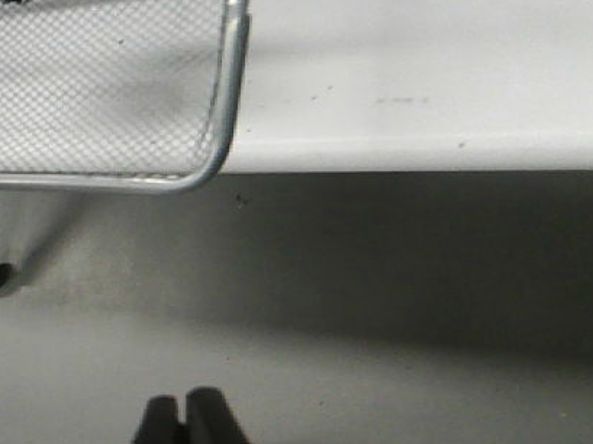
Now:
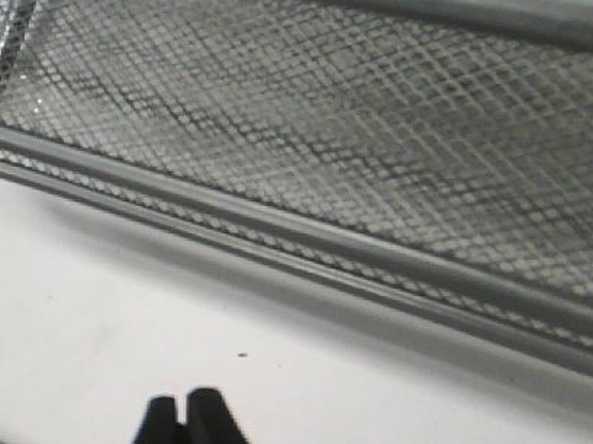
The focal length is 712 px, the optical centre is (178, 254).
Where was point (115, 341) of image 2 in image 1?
[54, 74]
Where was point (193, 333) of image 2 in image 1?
[97, 44]
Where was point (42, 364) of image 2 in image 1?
[15, 109]
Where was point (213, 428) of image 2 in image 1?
on the gripper
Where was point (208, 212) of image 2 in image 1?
out of view
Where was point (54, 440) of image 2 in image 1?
[32, 148]
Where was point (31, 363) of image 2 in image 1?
[8, 112]
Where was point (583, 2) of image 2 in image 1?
out of view
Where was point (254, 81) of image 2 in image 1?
out of view
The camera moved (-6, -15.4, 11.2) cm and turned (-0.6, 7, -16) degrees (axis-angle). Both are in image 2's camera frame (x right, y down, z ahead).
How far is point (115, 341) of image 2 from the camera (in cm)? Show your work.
Match in image 1: (54, 74)
Lens distortion: small
Without the rotation = (54, 74) rotated by (0.6, -7, 16) degrees = (20, 21)
Parallax in y = 21 - 341 = -320 px
Pixels from centre = 21 - 254 = -233 px
Depth = (focal length * move down - pixels from centre * move ahead) / parallax = (712 * (-15.4) - (-233) * 11.2) / (-320) = (-10964.8 - (-2609.6)) / (-320) = -8355.2 / (-320) = 26.1 cm
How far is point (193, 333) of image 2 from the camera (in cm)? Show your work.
Match in image 1: (97, 44)
Lens distortion: small
Without the rotation = (97, 44) rotated by (0.6, -7, 16) degrees = (72, 6)
Parallax in y = 6 - 333 = -327 px
Pixels from centre = 6 - 254 = -248 px
Depth = (focal length * move down - pixels from centre * move ahead) / parallax = (712 * (-15.4) - (-248) * 11.2) / (-327) = (-10964.8 - (-2777.6)) / (-327) = -8187.2 / (-327) = 25.0 cm
